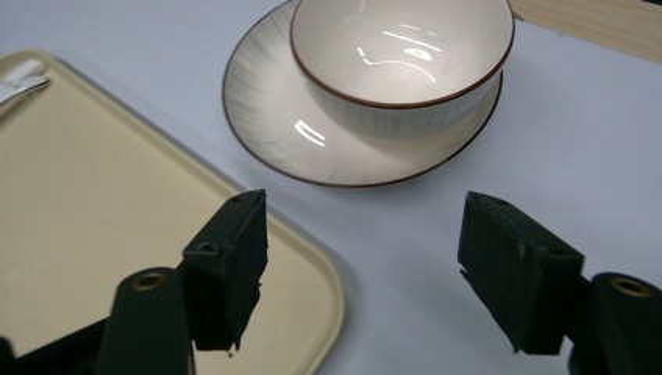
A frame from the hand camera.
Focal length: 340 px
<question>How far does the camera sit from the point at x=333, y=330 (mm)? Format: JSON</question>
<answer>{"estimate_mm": 167}</answer>
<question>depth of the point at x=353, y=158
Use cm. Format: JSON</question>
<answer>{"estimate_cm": 21.8}</answer>
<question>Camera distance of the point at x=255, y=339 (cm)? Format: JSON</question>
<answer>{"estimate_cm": 17.9}</answer>
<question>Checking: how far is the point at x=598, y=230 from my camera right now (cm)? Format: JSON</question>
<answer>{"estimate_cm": 18.6}</answer>
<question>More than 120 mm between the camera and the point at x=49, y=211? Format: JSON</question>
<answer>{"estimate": true}</answer>
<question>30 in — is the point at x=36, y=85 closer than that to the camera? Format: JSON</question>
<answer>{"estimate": true}</answer>
